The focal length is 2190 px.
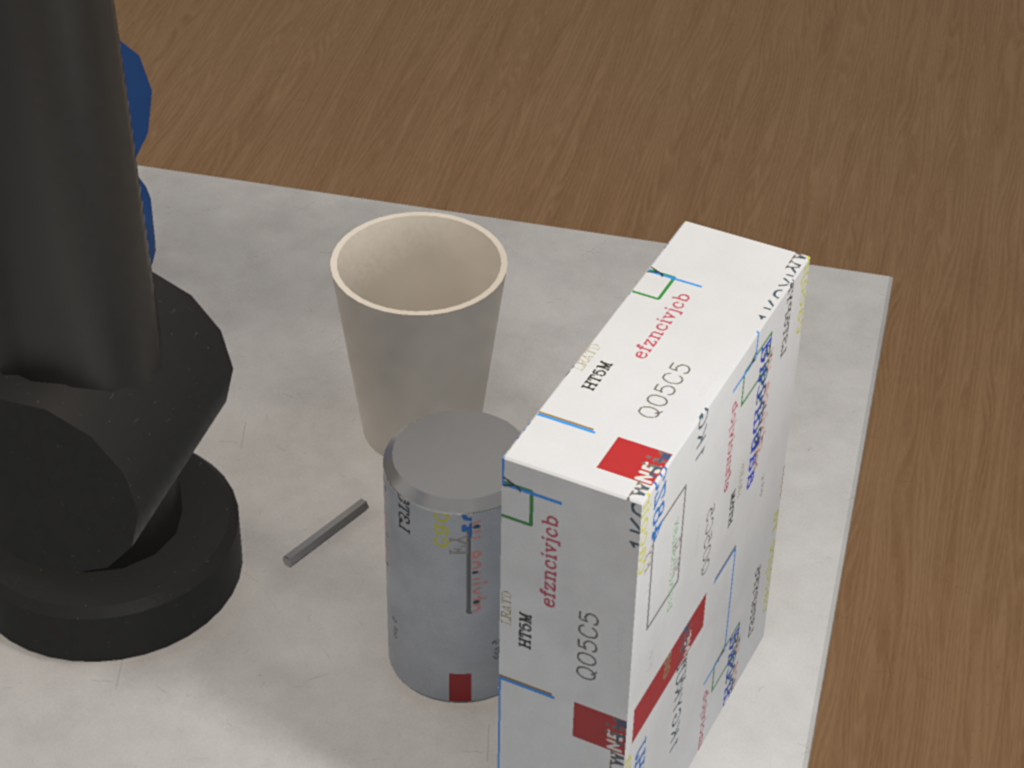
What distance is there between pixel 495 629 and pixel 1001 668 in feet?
3.803

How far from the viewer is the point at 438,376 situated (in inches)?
41.72

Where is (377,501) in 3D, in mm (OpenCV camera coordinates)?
(-67, 58, 1082)

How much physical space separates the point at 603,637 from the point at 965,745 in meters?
1.201

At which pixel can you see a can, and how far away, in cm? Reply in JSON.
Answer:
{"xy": [445, 552], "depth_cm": 91.5}

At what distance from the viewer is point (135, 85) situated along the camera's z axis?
45.36 inches

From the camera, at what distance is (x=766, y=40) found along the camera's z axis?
2.890m

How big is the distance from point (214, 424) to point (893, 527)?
1159 mm

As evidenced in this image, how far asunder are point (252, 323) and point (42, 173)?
0.342m

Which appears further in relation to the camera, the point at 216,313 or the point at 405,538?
the point at 216,313

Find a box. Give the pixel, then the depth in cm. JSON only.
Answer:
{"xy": [649, 513], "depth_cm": 77.2}

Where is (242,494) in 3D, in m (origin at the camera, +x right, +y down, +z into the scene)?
(-0.134, 0.055, 1.084)

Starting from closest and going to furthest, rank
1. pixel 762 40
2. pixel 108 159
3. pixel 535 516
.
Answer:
pixel 535 516 → pixel 108 159 → pixel 762 40

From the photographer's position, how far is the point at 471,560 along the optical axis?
0.918m

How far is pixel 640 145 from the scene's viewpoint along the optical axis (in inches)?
105.72

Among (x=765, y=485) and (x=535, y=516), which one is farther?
(x=765, y=485)

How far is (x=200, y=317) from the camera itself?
0.988 metres

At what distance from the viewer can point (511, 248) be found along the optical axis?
125.2cm

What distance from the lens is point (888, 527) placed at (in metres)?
2.150
